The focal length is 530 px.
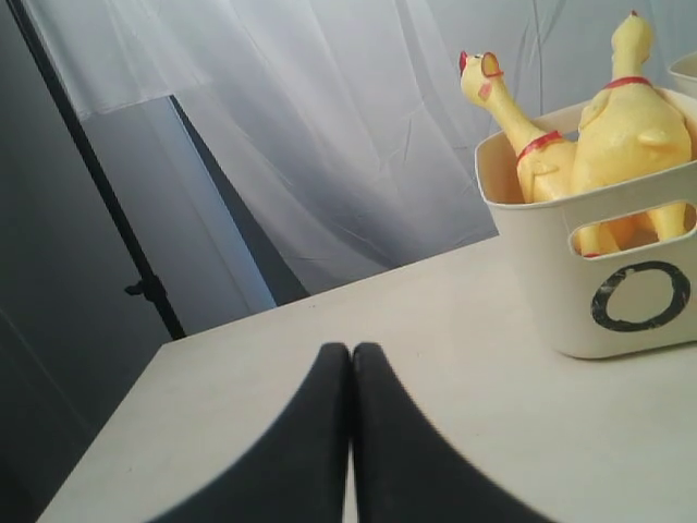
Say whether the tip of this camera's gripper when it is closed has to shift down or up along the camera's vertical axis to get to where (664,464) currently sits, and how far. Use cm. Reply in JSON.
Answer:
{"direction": "down", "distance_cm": 10.4}

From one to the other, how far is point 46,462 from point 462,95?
4.523 ft

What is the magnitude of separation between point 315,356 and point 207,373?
0.152 meters

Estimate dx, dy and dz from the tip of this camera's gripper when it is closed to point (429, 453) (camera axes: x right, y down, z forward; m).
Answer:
(0.010, -0.002, -0.045)

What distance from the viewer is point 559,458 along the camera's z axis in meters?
0.357

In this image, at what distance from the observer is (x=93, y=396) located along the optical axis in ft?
4.551

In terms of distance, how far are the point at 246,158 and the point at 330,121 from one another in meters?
0.181

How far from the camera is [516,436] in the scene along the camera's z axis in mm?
387

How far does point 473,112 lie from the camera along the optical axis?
0.790m

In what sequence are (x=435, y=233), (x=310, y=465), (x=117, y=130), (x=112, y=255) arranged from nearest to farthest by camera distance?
(x=310, y=465) → (x=435, y=233) → (x=117, y=130) → (x=112, y=255)

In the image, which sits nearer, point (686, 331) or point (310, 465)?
point (310, 465)

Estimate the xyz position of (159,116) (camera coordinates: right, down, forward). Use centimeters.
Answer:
(-35.6, -23.0, 102.5)

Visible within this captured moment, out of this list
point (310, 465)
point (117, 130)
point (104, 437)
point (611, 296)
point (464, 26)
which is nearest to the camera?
point (310, 465)

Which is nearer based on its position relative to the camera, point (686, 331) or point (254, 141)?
point (686, 331)

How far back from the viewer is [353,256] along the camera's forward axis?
1.004m

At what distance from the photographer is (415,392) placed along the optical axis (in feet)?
1.551

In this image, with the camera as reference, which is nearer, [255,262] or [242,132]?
[242,132]

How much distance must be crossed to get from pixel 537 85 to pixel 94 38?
0.672 m

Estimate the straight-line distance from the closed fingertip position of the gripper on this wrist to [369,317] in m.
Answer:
0.509

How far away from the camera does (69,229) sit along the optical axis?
3.885ft

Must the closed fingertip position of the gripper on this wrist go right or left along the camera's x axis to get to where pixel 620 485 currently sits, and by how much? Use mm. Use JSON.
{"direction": "right", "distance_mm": 161}

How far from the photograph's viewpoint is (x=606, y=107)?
473 millimetres

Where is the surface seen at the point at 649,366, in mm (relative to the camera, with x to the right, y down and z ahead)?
(222, 95, 398)

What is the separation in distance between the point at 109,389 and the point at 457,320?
112.6cm

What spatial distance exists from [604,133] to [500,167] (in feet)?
0.406

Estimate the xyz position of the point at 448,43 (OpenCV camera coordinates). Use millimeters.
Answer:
(142, -272, 756)

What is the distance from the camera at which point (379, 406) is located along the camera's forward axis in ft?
0.288
